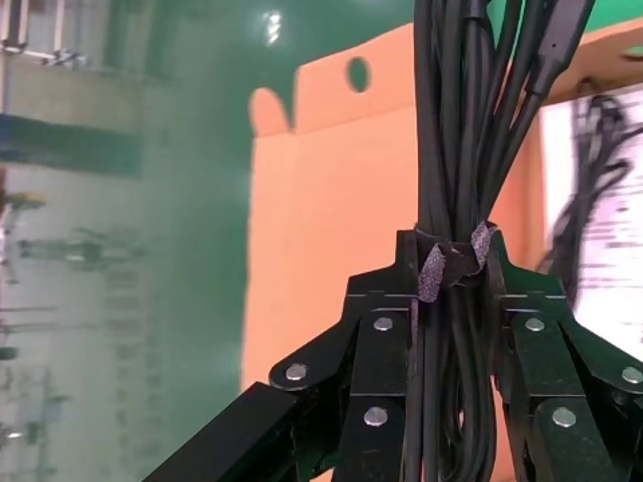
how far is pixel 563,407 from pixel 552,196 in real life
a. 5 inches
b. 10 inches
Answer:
b
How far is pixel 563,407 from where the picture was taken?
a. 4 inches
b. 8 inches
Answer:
a
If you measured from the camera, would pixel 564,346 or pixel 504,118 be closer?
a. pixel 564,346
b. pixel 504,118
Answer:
a
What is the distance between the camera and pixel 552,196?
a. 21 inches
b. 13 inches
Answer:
b
